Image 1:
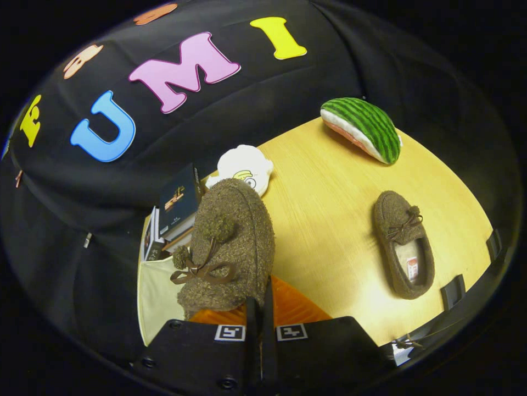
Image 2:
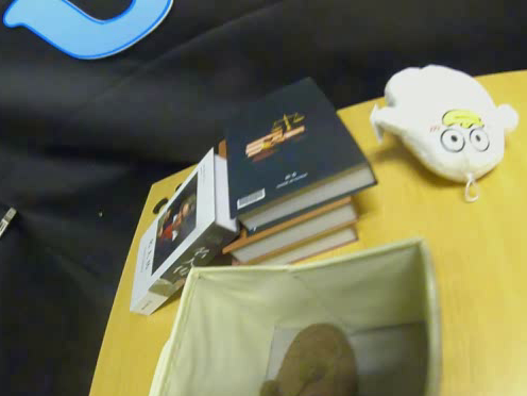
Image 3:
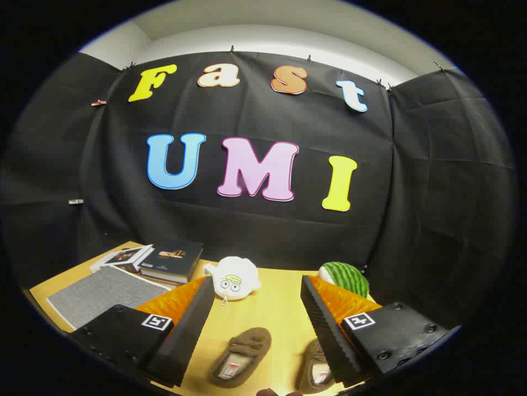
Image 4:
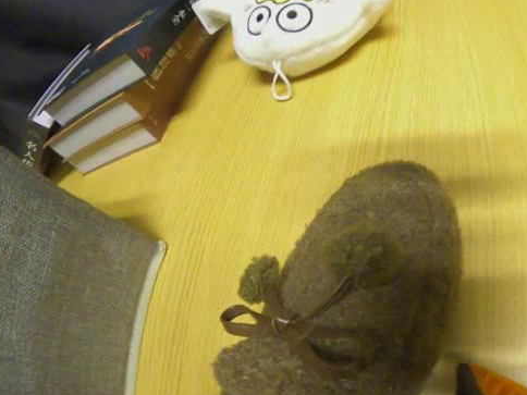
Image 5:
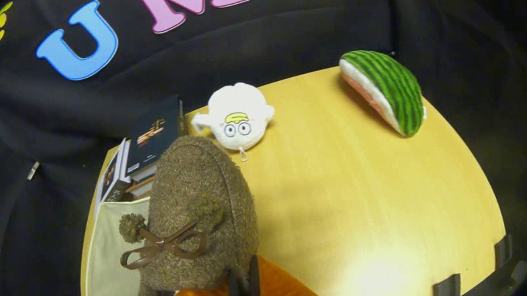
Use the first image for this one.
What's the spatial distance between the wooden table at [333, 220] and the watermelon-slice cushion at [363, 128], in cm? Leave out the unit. 26.5
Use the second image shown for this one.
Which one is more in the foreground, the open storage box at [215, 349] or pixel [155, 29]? open storage box at [215, 349]
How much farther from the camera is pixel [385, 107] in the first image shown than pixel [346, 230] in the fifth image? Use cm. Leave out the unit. 35.2
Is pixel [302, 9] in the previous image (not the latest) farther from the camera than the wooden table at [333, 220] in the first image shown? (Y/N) N
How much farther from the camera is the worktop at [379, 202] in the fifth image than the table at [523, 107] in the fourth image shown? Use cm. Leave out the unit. 14.5
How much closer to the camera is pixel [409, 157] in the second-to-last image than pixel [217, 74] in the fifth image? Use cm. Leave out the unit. 51.2
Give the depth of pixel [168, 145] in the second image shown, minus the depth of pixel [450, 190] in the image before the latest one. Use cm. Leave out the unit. 58.5
